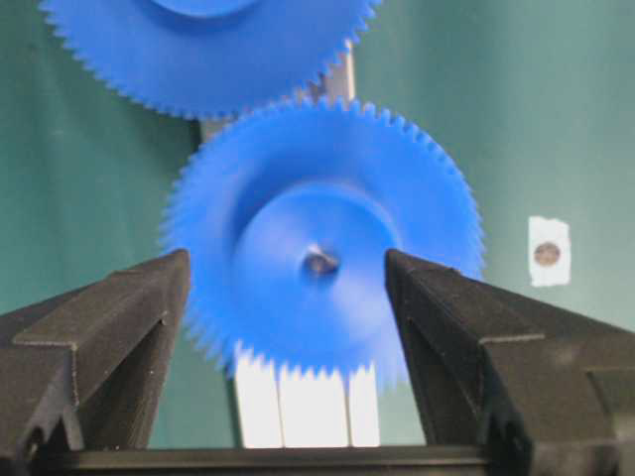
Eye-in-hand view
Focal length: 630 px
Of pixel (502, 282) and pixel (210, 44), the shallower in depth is pixel (210, 44).
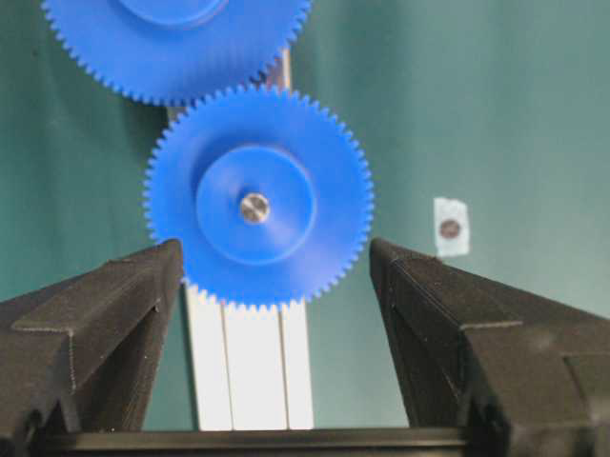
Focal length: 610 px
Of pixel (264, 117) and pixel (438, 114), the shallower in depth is pixel (264, 117).
